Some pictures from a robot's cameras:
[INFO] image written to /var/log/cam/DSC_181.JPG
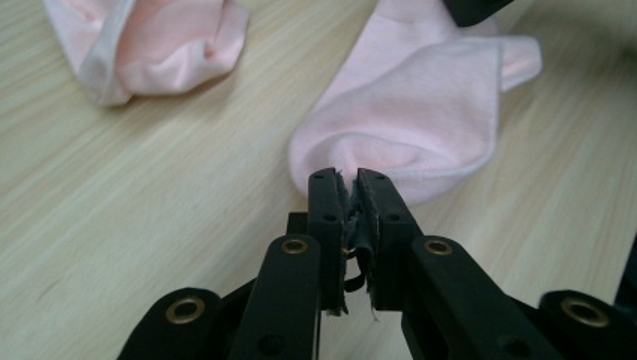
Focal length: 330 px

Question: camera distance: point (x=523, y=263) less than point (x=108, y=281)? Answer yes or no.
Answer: No

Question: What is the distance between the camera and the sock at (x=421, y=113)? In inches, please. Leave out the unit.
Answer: 5.0

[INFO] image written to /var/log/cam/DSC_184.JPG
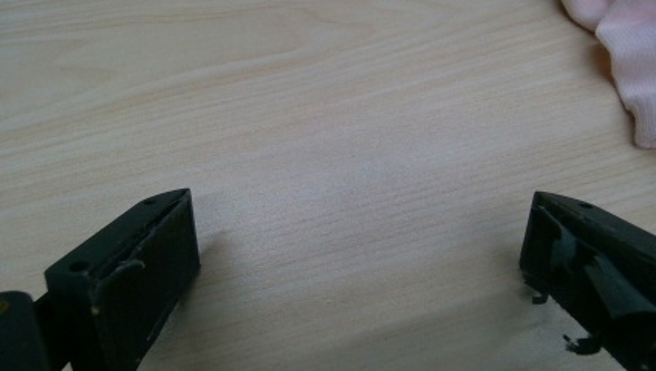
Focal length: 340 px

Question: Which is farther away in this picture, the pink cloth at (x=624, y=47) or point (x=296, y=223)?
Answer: pink cloth at (x=624, y=47)

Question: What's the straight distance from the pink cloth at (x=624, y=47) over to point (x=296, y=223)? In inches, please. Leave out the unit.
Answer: 5.7

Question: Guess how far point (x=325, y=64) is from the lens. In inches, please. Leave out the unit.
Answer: 5.1

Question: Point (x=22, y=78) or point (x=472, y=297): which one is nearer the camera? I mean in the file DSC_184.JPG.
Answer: point (x=472, y=297)

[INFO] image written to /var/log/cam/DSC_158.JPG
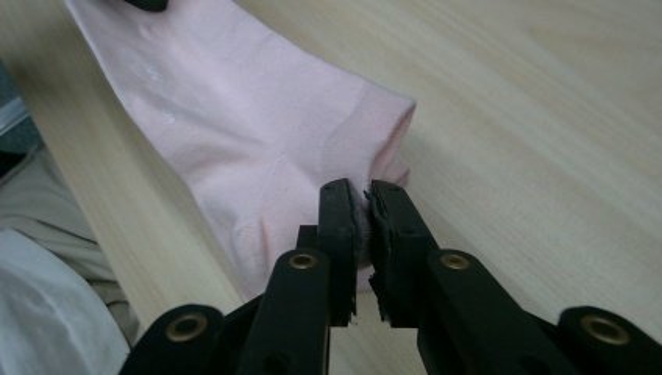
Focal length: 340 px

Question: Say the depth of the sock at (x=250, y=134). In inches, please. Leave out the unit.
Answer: 4.8

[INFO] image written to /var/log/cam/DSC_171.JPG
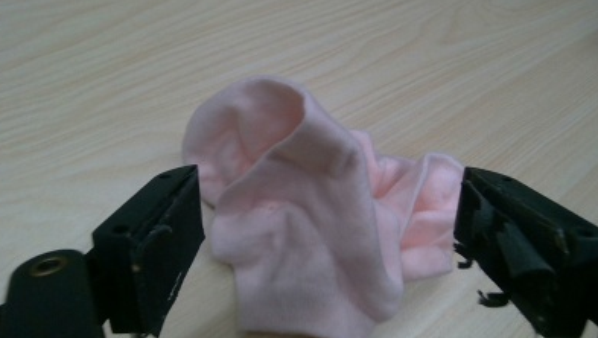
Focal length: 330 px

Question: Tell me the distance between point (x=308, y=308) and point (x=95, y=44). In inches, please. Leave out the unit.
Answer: 7.8

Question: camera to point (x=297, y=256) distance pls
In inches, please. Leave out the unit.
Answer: 5.5

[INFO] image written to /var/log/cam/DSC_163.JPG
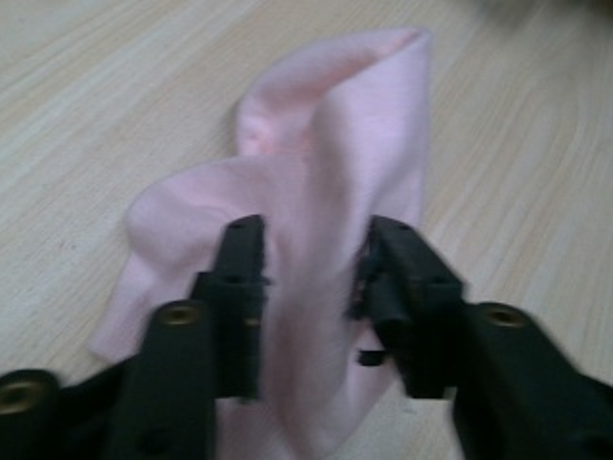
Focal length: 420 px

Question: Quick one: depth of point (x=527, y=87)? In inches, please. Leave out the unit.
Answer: 7.8

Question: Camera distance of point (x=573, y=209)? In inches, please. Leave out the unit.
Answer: 7.0

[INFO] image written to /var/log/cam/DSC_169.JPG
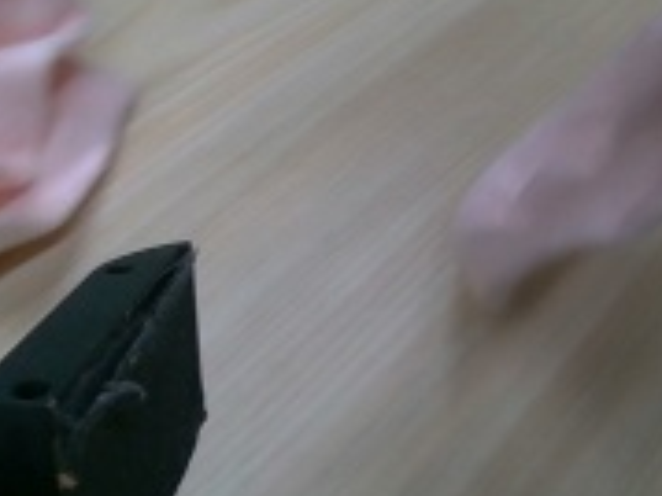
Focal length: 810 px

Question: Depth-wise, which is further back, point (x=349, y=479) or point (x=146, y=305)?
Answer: point (x=349, y=479)

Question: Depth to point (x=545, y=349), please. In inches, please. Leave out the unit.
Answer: 6.2

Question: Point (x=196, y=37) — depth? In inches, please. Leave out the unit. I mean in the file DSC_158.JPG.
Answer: 6.0

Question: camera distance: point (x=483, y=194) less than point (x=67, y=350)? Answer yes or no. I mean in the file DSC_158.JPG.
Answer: Yes

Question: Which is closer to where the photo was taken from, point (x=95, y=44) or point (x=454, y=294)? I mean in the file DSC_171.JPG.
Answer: point (x=454, y=294)

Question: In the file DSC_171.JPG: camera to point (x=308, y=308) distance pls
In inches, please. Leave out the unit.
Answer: 5.4

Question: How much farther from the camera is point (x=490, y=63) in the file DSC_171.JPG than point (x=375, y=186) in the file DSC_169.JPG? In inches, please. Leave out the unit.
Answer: 2.9

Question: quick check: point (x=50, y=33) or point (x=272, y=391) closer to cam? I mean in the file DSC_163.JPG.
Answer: point (x=272, y=391)

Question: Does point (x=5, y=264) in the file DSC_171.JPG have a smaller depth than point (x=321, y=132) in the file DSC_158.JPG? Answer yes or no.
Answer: No

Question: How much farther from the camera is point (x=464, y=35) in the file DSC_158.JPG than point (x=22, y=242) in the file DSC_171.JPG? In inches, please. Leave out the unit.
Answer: 1.6

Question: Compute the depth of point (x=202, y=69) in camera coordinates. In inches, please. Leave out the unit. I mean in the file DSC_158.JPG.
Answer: 5.6

